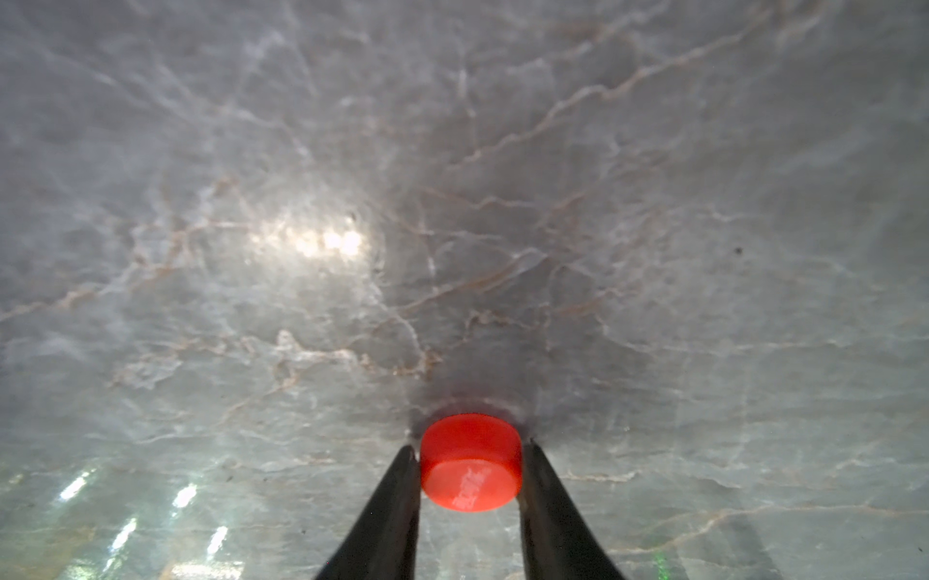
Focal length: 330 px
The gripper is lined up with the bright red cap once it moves 0.1 centimetres right and 1.5 centimetres up.
